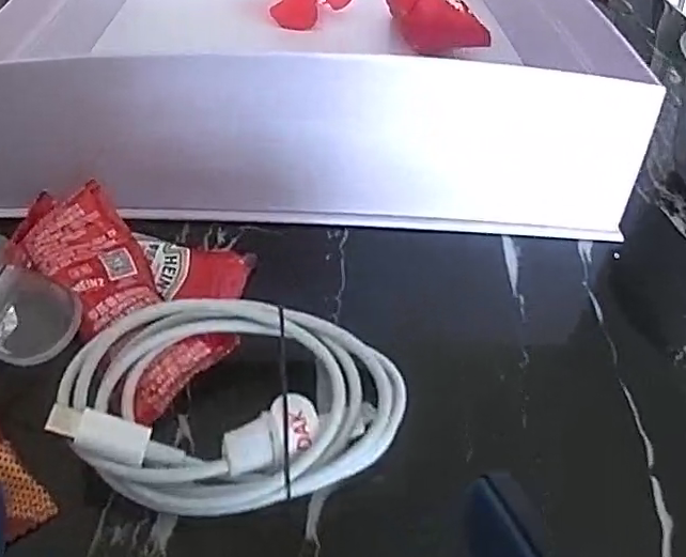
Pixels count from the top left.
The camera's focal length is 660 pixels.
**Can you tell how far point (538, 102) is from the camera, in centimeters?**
I'd estimate 18cm.

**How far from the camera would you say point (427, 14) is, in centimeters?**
That's 27cm.

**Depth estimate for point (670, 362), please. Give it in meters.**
Around 0.18m.

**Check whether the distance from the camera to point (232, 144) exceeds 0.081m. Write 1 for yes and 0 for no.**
1

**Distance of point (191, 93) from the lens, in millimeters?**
Close to 177mm.

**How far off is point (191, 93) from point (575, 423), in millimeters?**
Around 138mm.

